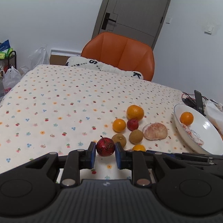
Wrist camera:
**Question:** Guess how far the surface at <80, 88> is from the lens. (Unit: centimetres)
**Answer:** It's roughly 33 centimetres from the lens.

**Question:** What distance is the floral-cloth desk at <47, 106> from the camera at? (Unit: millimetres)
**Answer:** That's 238 millimetres.

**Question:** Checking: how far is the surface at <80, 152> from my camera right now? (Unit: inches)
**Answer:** It's roughly 4 inches from the lens.

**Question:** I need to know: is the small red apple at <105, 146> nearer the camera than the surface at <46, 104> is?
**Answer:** yes

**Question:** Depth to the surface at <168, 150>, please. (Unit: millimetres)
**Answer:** Maybe 238 millimetres.

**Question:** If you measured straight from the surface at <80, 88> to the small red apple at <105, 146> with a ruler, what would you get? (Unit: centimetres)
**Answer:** Roughly 22 centimetres in a straight line.

